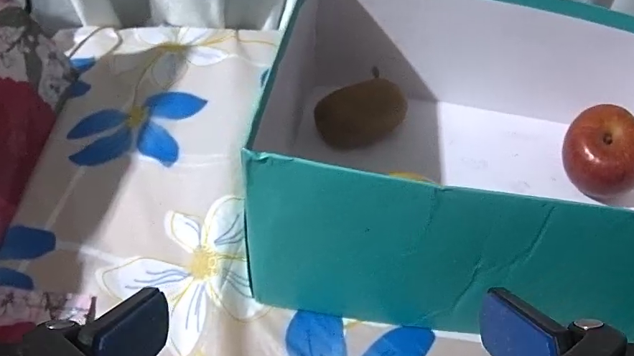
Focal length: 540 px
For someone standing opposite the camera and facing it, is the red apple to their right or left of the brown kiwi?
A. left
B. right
A.
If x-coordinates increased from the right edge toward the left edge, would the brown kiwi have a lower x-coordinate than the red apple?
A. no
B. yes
A.
